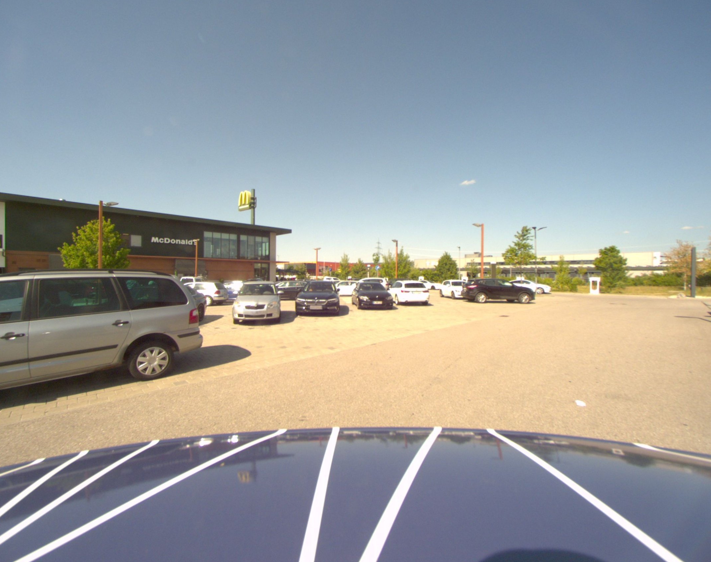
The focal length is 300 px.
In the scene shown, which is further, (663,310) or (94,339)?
(663,310)

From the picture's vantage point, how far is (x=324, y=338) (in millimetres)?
8716

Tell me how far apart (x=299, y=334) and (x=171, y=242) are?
36.0 m

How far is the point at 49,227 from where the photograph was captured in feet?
95.3

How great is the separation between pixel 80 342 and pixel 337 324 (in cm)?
796

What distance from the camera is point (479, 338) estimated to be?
341 inches

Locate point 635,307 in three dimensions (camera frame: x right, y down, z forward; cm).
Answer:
(1522, 143, 1756)

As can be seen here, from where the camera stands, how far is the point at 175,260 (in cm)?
3761

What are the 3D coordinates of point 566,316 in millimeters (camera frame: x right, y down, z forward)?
(9000, 1512, 13591)

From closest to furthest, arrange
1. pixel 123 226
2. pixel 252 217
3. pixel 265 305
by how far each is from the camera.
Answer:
pixel 265 305, pixel 123 226, pixel 252 217

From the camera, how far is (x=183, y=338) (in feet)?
16.0

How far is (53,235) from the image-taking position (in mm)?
29279

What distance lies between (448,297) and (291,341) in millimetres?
19810

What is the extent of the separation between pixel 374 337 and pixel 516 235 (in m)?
24.6

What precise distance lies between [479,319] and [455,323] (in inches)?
74.5

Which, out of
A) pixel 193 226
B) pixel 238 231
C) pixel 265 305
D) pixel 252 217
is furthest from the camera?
pixel 252 217

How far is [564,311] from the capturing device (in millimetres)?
15627

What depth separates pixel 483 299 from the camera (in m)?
19.4

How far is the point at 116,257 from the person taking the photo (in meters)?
16.8

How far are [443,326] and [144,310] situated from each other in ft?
29.9

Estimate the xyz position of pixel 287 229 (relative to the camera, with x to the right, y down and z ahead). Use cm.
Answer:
(-1108, -829, 4774)

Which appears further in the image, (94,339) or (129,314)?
(129,314)

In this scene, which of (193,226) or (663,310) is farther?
(193,226)
